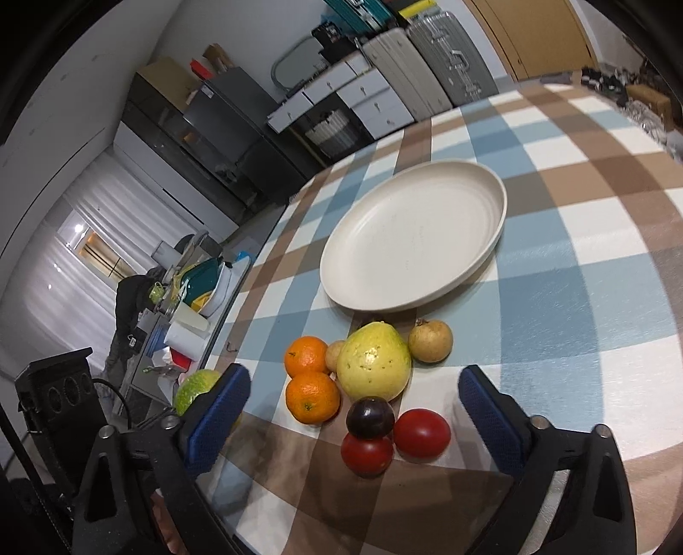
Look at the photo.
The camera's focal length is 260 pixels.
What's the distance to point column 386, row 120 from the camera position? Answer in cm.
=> Looks like 196.5 cm.
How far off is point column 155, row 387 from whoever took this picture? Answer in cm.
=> That's 120.8 cm.
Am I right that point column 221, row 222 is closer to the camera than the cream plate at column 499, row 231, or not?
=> No.
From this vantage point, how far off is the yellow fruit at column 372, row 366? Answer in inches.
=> Its depth is about 7.3 in.
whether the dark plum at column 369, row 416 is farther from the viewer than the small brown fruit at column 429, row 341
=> No.
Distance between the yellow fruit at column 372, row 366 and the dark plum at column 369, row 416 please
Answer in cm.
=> The distance is about 3.8 cm.
